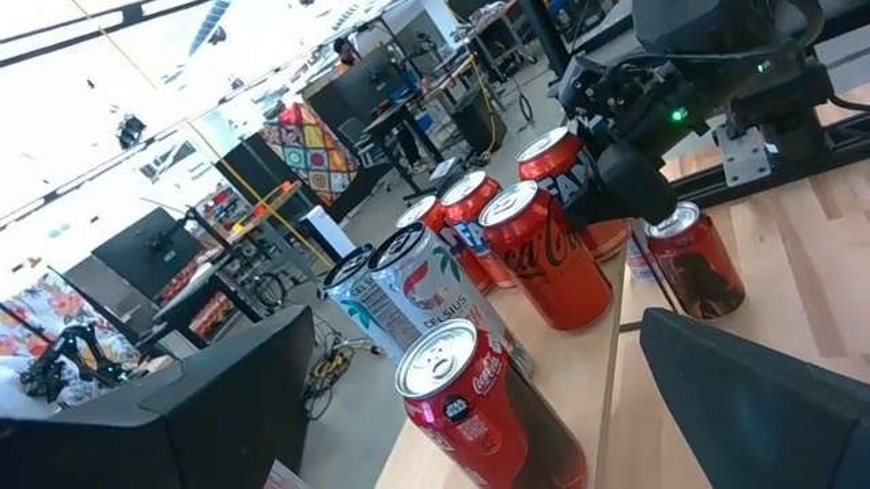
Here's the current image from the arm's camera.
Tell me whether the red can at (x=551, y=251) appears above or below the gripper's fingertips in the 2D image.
above
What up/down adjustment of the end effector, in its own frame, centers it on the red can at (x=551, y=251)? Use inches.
2.4 in down
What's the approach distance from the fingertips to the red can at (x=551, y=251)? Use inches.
8.6 in
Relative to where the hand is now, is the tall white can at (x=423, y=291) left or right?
left
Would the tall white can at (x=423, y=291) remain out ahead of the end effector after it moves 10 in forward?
no
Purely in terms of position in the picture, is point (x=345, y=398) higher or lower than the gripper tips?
lower
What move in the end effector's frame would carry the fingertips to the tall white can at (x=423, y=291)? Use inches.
0.9 in left, 3.1 in down, 7.3 in forward
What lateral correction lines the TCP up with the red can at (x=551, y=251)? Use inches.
2.9 in right
